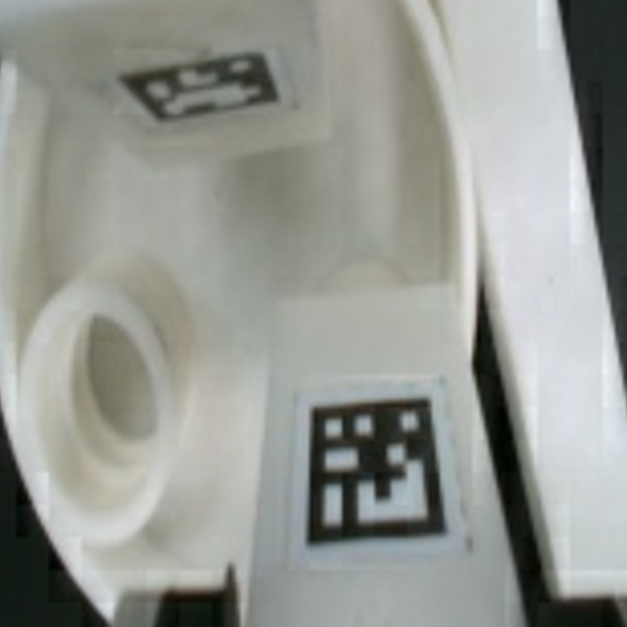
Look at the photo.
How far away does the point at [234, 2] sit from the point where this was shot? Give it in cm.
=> About 7.3 cm
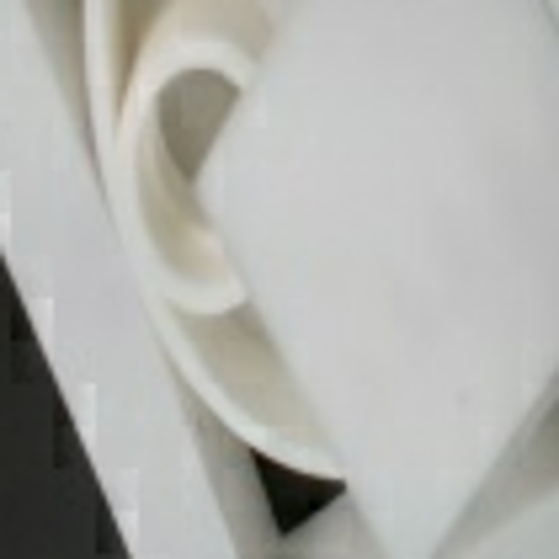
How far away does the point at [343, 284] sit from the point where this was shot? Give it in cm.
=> About 9.2 cm
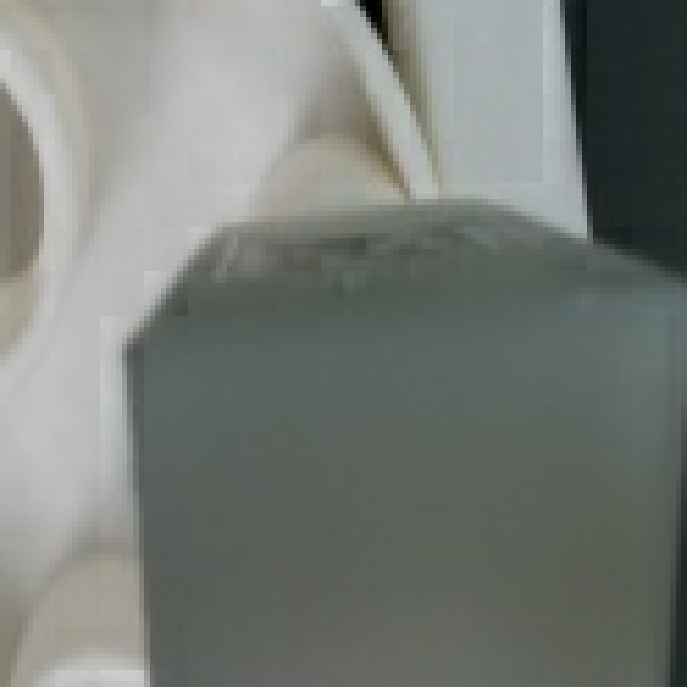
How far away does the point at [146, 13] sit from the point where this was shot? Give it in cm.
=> About 13.3 cm
